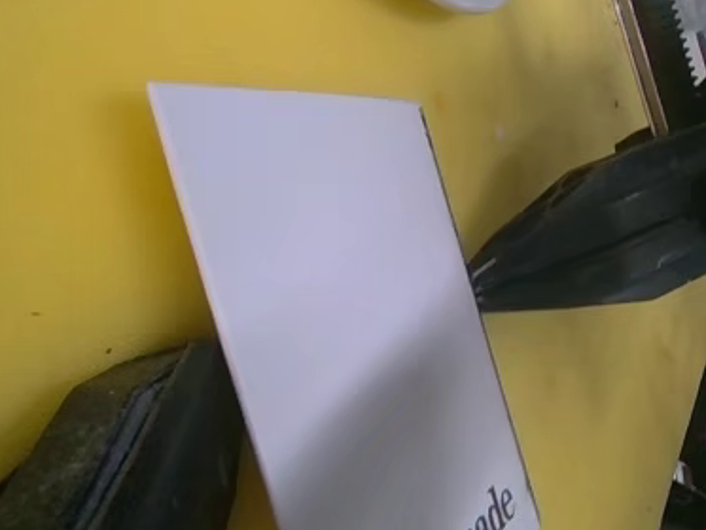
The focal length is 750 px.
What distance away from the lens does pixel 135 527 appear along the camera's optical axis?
63 mm

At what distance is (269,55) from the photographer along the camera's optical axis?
0.12 meters

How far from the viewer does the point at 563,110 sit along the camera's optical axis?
0.717 feet

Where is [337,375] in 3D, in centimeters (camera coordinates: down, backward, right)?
(1.4, -9.5, -0.2)

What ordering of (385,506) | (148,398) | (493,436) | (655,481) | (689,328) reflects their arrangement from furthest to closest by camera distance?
(689,328), (655,481), (493,436), (385,506), (148,398)

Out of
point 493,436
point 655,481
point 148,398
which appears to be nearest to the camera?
point 148,398

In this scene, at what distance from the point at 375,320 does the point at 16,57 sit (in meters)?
0.05

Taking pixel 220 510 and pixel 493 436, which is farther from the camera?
pixel 493 436

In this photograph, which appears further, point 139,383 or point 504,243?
point 504,243

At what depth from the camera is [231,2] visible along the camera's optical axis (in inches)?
4.48

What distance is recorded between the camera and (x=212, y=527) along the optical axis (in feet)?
0.27

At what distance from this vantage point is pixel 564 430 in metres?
0.18

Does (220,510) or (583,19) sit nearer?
(220,510)

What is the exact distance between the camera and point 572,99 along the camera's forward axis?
22.7cm

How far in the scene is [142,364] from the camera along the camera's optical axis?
82 millimetres

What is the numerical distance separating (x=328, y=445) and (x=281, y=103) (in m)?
0.05

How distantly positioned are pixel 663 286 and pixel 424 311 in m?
0.06

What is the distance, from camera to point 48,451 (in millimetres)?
70

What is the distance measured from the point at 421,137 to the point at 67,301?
69 millimetres

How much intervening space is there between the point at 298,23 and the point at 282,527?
0.08 metres

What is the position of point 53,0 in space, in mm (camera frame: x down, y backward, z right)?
(-31, -91, -34)

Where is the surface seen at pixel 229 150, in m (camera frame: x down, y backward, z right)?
(-0.014, -0.092, -0.015)
